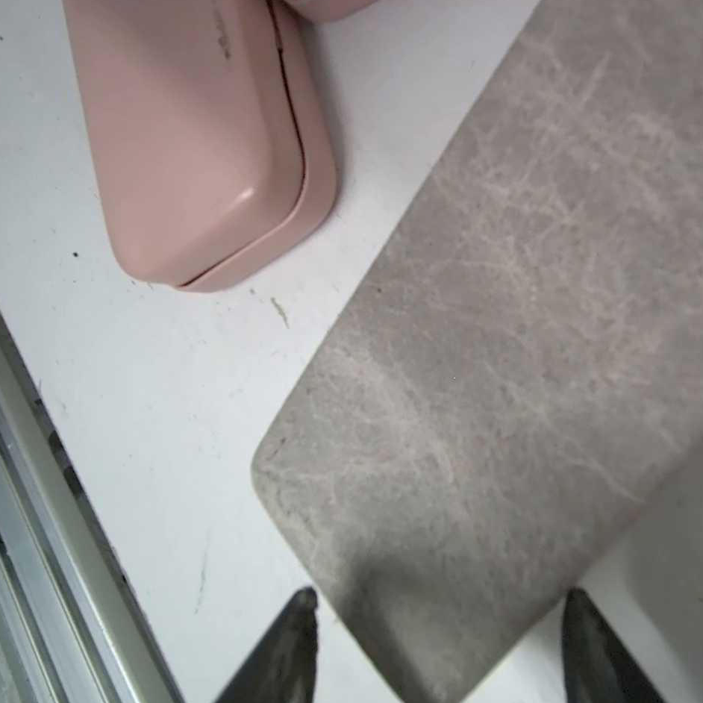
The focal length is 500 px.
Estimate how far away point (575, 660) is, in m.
0.086
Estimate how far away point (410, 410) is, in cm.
9.7
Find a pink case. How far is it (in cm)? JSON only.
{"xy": [213, 162], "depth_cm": 13.1}
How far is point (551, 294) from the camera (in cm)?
8.6
